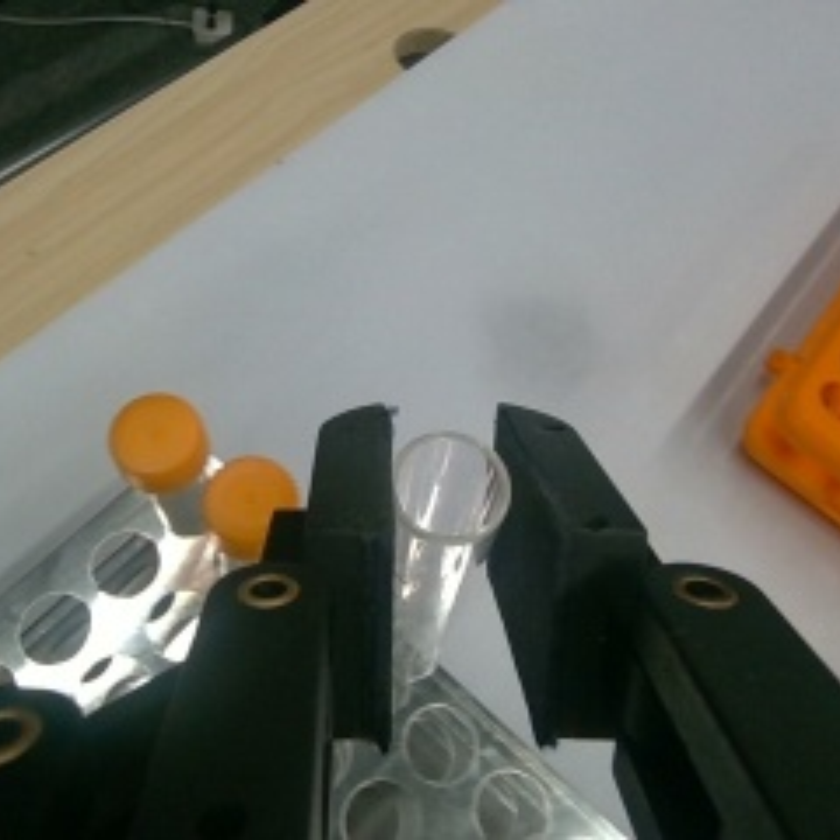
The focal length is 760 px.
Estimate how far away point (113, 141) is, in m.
0.401
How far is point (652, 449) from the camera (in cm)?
32.5
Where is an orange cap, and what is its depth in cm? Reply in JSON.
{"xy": [250, 488], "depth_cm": 16.0}
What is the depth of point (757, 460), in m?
0.313
